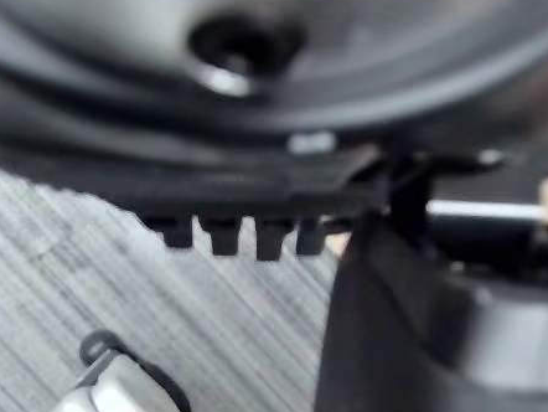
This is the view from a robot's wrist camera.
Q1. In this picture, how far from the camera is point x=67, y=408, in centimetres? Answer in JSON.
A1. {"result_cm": 21.9}

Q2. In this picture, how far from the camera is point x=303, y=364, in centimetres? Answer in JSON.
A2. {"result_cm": 59.2}

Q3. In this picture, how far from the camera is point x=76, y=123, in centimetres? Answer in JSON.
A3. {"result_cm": 4.8}

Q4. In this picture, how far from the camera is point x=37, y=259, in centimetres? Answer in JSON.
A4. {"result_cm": 50.3}

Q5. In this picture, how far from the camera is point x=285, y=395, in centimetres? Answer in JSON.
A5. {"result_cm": 56.6}

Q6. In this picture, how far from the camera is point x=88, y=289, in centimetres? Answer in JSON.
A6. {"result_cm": 51.4}

